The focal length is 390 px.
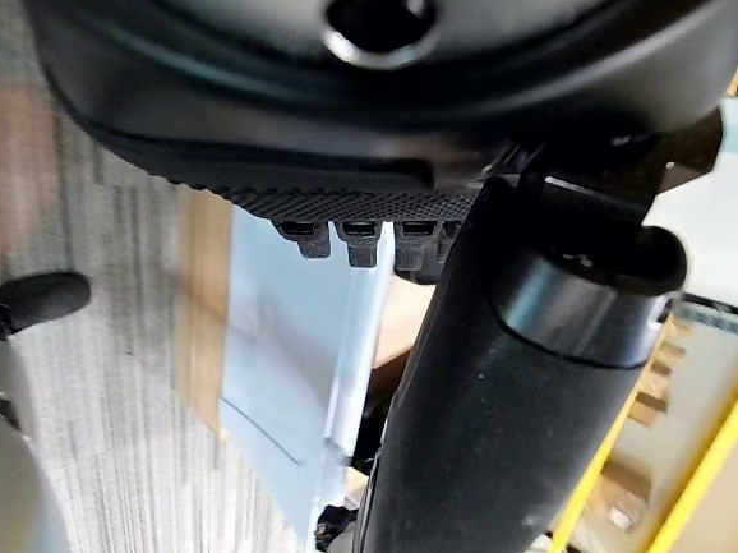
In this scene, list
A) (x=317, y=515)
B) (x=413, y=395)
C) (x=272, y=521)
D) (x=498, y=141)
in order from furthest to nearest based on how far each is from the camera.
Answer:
(x=272, y=521), (x=317, y=515), (x=413, y=395), (x=498, y=141)

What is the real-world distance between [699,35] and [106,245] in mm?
718

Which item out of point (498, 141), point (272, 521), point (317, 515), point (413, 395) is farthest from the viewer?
point (272, 521)

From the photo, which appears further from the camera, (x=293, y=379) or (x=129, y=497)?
(x=129, y=497)

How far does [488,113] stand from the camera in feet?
0.155

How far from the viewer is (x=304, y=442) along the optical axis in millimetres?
465

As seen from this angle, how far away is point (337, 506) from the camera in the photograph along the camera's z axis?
1.387ft

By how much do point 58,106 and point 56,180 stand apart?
9.4cm

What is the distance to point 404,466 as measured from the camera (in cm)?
7.4

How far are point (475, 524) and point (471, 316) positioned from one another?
0.044 meters

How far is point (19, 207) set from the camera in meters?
0.540

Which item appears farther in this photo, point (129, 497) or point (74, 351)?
point (129, 497)

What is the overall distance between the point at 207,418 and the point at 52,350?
0.305 metres

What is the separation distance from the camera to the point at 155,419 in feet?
2.491

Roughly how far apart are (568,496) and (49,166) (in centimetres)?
68.5

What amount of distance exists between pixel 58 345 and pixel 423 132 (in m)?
0.753

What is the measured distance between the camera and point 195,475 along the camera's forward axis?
86.1cm

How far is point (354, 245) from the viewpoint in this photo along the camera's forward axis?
0.151 meters

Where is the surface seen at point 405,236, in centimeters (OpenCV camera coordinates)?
(1.3, -1.4, 13.5)

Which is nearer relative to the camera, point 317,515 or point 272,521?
point 317,515

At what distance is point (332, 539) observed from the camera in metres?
0.418

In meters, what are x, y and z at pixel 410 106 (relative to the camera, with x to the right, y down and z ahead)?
(0.005, -0.021, 0.048)

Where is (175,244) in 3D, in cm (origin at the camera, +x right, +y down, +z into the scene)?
(-31.9, -5.2, 67.3)
